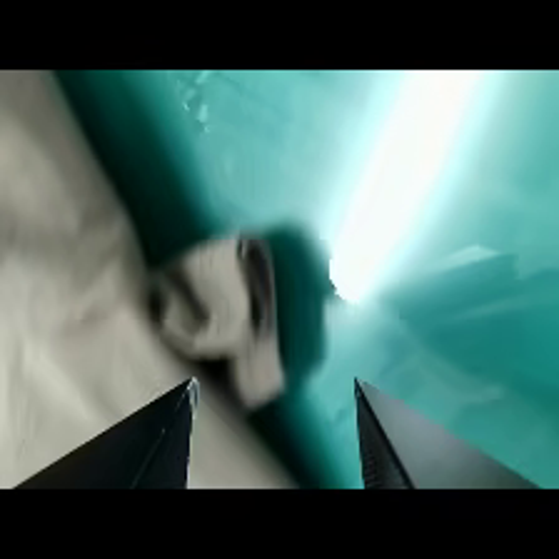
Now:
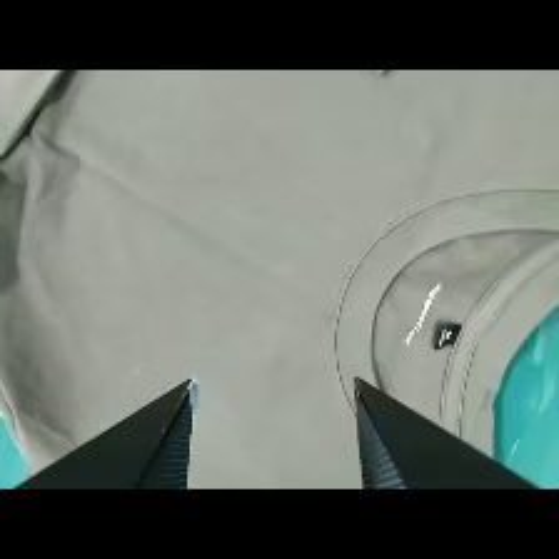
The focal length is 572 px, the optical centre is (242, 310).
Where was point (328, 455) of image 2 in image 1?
out of view
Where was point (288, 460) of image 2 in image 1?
out of view
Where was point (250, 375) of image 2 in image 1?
out of view
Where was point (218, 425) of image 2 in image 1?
out of view
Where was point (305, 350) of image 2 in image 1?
out of view
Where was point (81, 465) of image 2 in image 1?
on the gripper
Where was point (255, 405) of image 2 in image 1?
out of view
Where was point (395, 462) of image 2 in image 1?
on the gripper
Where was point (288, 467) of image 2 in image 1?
out of view
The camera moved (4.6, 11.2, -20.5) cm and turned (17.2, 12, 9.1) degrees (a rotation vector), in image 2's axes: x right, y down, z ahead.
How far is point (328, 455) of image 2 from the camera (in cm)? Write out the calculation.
In image 1: out of view, so can't triangulate
Estimated depth ≈ 36.8 cm
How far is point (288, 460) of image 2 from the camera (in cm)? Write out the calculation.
In image 1: out of view, so can't triangulate
Estimated depth ≈ 37.9 cm
